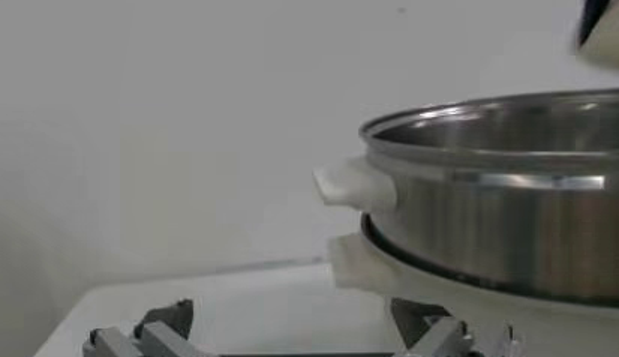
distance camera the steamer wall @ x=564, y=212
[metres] 0.237 metres.
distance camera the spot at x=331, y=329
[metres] 0.527 metres.
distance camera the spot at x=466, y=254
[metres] 0.271 metres.
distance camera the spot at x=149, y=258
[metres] 0.689 metres.
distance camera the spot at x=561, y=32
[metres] 0.654 metres.
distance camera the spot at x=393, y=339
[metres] 0.501 metres.
